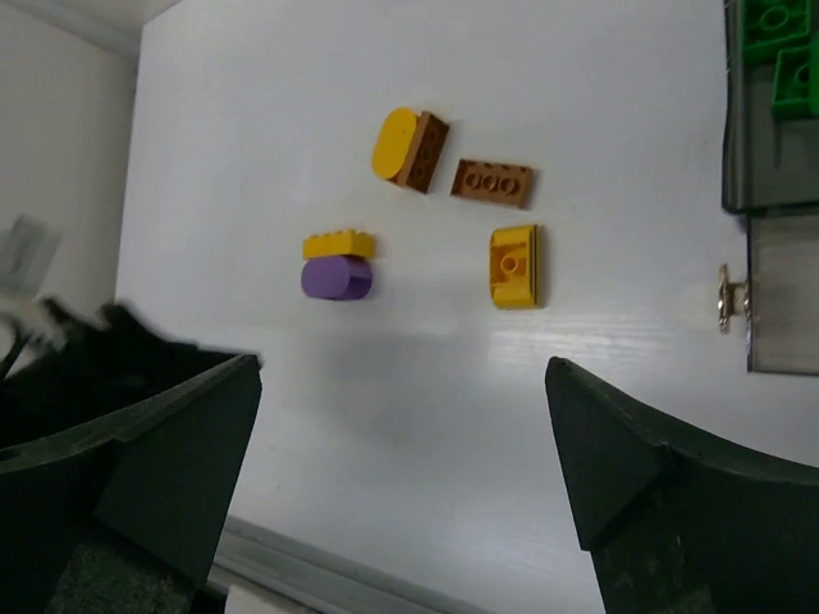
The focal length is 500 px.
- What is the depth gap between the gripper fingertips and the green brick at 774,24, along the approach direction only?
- 22.4 centimetres
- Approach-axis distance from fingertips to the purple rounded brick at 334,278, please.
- 22.6 centimetres
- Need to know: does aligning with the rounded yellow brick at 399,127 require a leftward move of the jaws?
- Yes
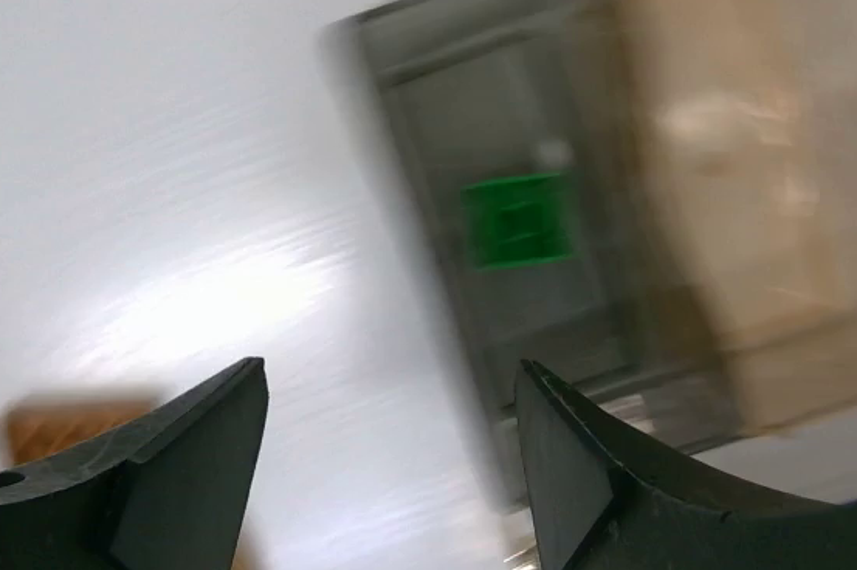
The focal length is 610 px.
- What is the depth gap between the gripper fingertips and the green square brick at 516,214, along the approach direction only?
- 9.7 centimetres
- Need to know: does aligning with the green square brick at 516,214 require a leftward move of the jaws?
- No
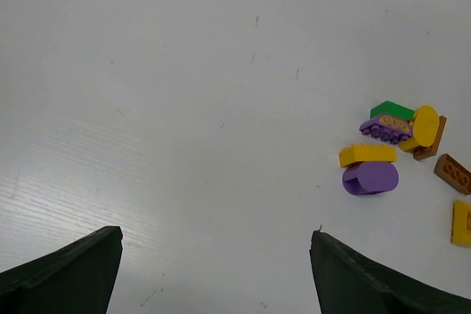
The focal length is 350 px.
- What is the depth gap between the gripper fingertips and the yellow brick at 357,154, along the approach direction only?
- 23.4 centimetres
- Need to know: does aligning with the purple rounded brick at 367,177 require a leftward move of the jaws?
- No
